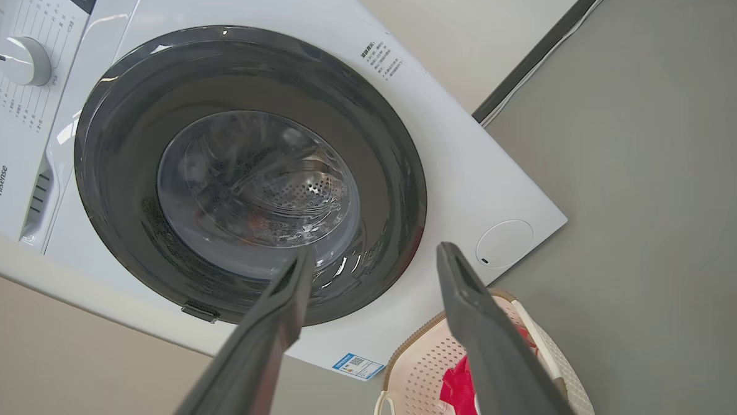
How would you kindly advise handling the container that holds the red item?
Grip it gently by the rim or handle
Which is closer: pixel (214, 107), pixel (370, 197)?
pixel (214, 107)
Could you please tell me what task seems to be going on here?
Probably doing the laundry
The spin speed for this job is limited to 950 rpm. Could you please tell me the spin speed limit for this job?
The spin speed limit is 950 rpm.
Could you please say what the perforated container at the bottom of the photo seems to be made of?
It seems to be made of light-coloured plastic.
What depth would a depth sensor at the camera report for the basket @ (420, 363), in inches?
22.2
